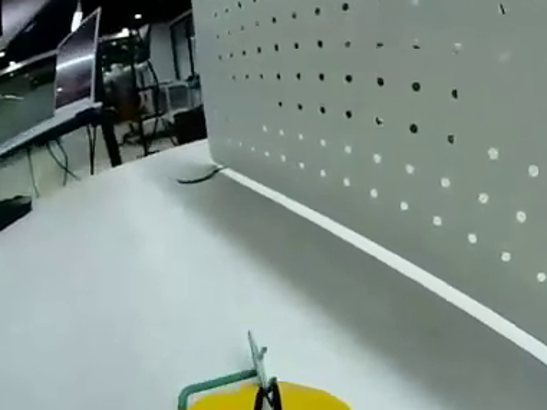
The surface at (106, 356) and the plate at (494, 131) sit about 0.252 meters from each other.
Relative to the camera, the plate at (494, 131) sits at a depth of 0.122 meters.
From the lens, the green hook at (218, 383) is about 0.133 meters away.
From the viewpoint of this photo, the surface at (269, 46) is 0.242 meters away.
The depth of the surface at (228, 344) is 0.156 meters.
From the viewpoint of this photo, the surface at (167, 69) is 5.249 meters away.
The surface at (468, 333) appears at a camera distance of 0.145 meters.
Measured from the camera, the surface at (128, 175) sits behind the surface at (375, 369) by 0.308 meters.
